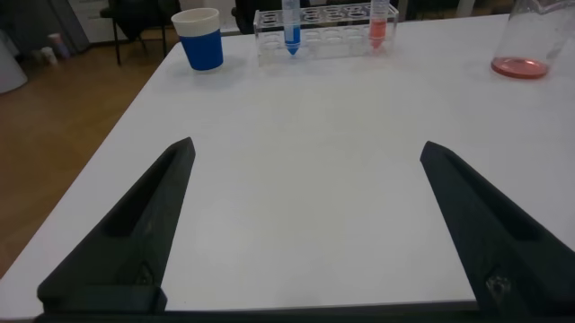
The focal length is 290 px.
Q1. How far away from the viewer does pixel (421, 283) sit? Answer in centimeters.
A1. 22 cm

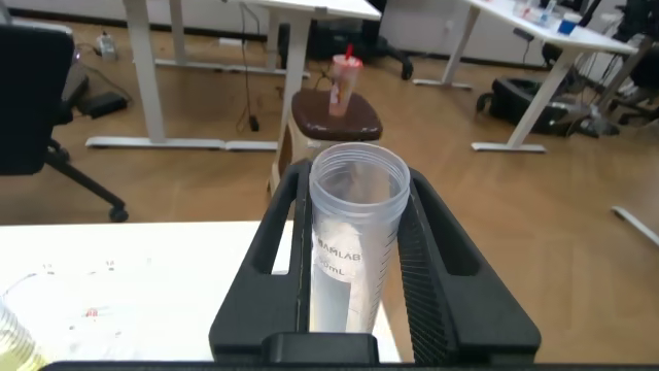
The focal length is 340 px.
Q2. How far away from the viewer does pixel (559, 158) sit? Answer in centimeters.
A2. 217 cm

